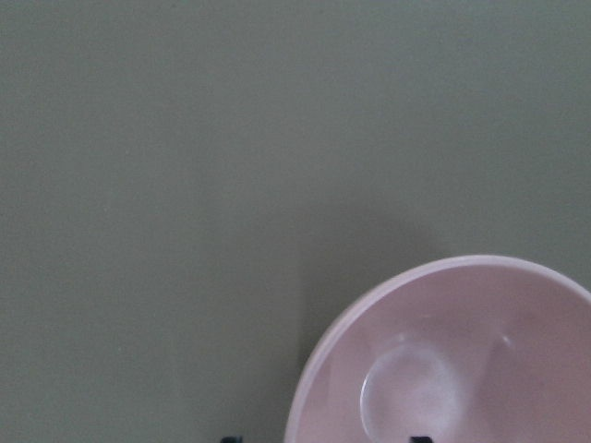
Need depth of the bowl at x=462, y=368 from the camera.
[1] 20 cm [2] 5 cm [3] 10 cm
1
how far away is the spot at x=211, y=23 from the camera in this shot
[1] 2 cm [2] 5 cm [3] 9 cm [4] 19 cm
4
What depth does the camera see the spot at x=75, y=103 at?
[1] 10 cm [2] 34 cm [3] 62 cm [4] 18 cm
4
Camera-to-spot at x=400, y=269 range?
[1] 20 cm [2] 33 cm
1
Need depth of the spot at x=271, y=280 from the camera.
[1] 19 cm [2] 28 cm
1
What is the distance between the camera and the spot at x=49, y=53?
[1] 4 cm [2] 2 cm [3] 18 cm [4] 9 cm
3
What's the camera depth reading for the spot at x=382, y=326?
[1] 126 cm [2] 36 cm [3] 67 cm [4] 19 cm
4
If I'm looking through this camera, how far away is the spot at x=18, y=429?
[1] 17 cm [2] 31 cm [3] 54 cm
1
